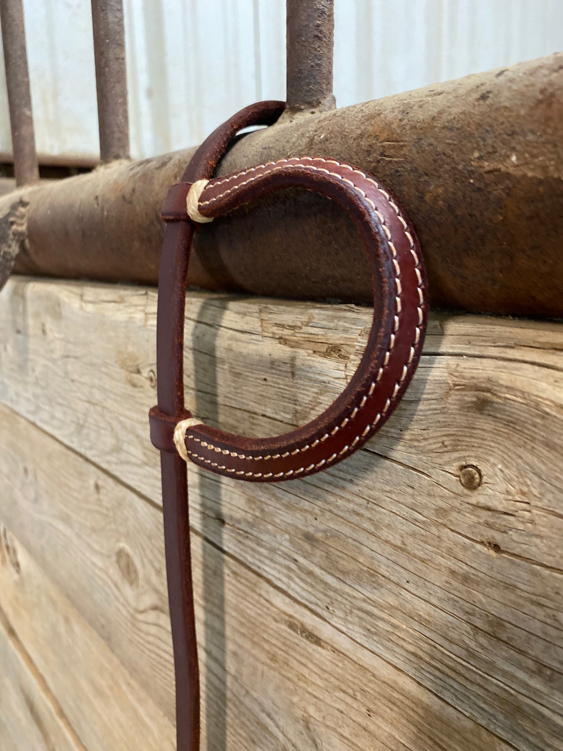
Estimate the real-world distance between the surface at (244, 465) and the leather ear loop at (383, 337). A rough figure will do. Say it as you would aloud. eighty-one millimetres
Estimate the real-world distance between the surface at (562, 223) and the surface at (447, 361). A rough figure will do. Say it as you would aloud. fifty-nine millimetres
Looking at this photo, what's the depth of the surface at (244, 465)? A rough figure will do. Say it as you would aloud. two hundred sixty-four millimetres
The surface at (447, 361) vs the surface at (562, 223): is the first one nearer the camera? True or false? false
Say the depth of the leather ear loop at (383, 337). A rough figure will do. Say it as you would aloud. two hundred twenty millimetres
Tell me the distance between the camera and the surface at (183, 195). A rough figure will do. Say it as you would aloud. two hundred ninety-one millimetres
